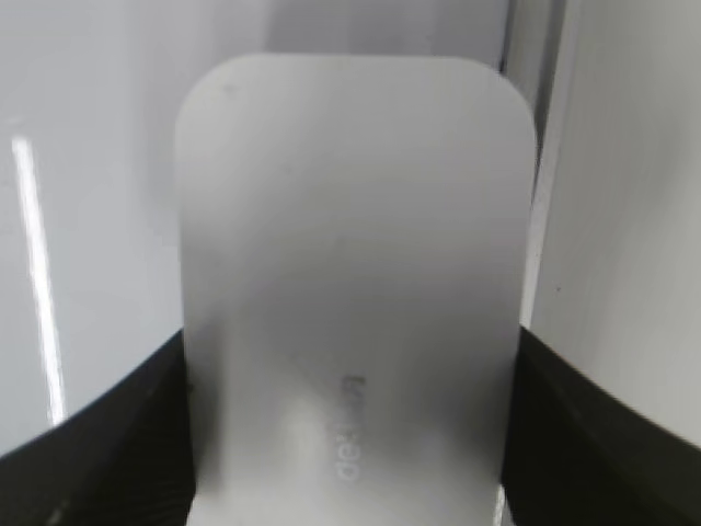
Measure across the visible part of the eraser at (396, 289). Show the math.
Physical size: about 6.1 cm
Opposite edges: (183, 289), (520, 289)
Size in pixels = 520 - 183 = 337 px
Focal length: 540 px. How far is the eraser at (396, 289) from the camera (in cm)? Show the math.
Depth = focal length * physical size / size in pixels = 540 * 6.1 / 337 = 9.8 cm
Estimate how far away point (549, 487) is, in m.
0.086
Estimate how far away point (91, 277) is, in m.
0.174
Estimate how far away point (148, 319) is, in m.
0.177
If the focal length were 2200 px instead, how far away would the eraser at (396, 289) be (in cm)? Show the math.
Depth = focal length * physical size / size in pixels = 2200 * 6.1 / 337 = 39.8 cm
